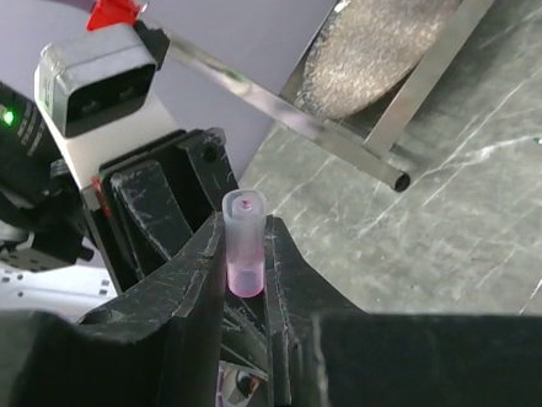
Input: Depth check: is the spot at 468,32 in front of the spot at 143,75 from the camera's point of view? Yes or no?
Output: no
Input: Find the distance between the spot at 207,389 and the camera. Answer in millimetres. Just the number.
Output: 96
Input: I wonder if the spot at 192,156 is further away from the camera than the spot at 221,262. Yes or no?
Output: yes
Input: Is the camera more than 300 millimetres away from the spot at 230,41? Yes or no?
Output: yes
Input: From this vantage point, how far off is the spot at 64,303 in millimetres? Just the number.
Output: 508
